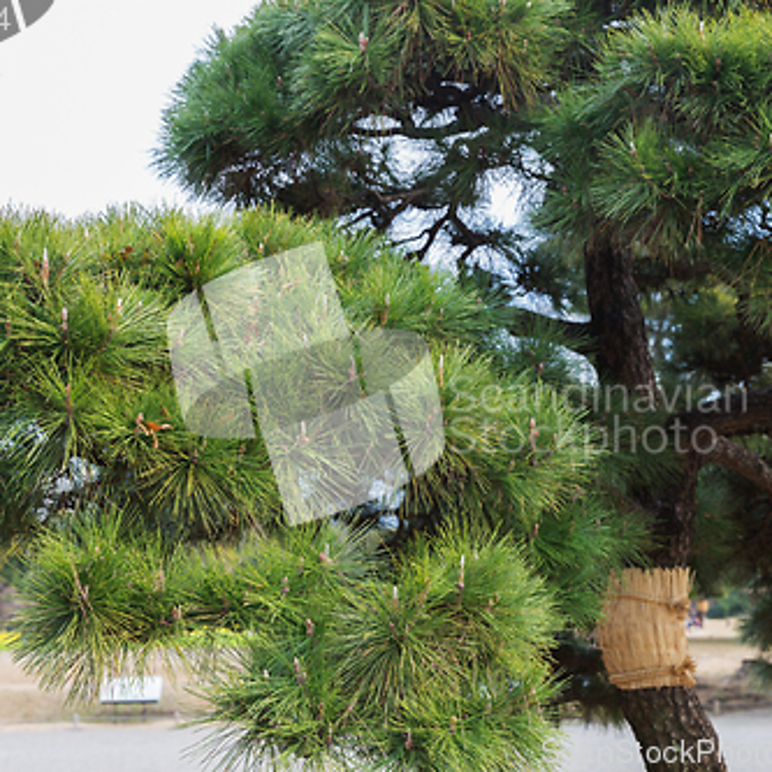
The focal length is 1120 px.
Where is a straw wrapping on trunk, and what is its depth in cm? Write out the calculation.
Position in the image: (647, 629)
Opposite edges: (645, 687), (652, 569)
Apparent size = √((652 − 645)² + (687 − 569)²) = 118 px
Real size ≈ 38.0 cm
Distance = focal length × real size / apparent size = 1120 × 38.0 / 118 = 360.7 cm
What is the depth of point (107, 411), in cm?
235.2
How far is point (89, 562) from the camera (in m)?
2.327
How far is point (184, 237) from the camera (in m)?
2.555
